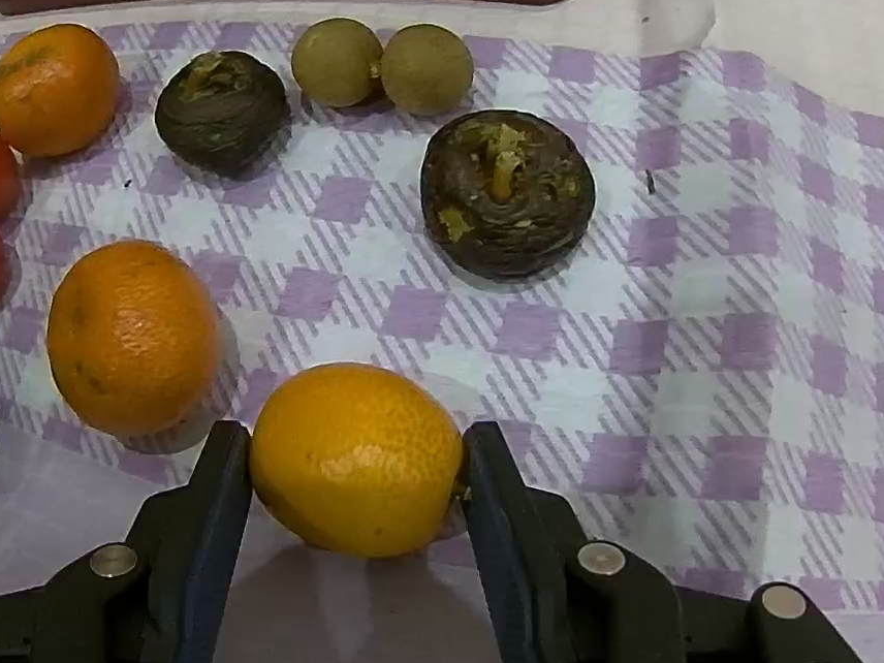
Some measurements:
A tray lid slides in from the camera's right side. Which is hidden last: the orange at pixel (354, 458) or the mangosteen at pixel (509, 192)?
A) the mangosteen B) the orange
B
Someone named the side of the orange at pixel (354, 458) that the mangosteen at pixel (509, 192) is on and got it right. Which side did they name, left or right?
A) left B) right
B
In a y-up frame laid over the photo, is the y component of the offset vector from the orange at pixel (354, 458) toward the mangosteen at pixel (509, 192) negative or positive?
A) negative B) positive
B
